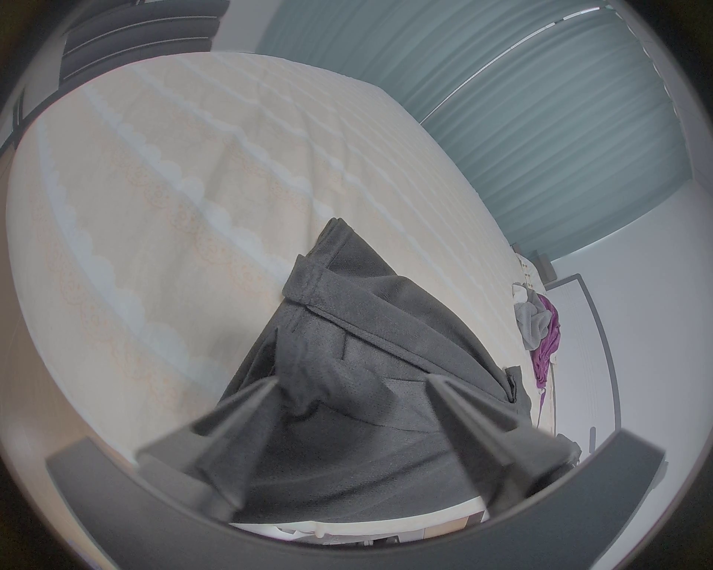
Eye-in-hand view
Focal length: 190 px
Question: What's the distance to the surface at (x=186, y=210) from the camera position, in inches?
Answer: ~3.7 in

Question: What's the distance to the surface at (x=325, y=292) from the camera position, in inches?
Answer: ~5.1 in

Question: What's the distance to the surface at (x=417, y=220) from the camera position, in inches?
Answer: ~11.1 in

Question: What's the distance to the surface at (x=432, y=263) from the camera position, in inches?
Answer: ~10.2 in

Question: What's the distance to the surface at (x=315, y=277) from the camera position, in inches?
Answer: ~5.1 in

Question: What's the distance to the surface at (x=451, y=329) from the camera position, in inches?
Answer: ~8.5 in

